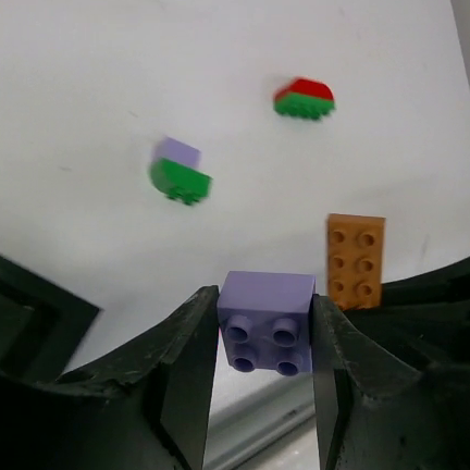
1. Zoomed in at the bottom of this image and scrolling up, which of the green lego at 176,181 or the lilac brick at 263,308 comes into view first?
The lilac brick
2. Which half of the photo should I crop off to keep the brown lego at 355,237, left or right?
Left
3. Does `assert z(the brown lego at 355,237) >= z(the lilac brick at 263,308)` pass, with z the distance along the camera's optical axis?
Yes
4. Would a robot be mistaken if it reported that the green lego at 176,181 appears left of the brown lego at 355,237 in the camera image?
No
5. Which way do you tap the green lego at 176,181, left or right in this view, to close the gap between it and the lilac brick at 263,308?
Right
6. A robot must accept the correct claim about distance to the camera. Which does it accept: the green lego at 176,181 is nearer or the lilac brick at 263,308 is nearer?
The lilac brick is nearer
